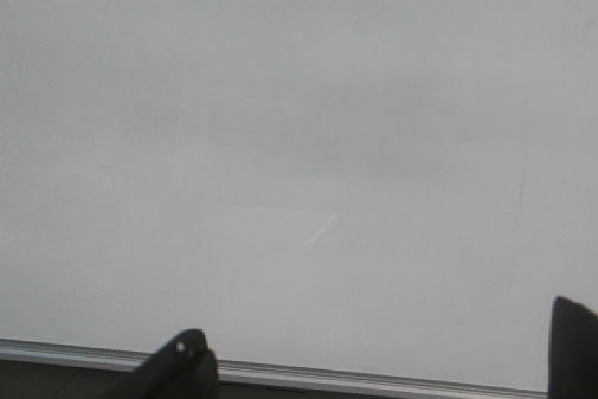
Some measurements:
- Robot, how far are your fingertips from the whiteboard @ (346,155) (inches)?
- roughly 9.0 inches
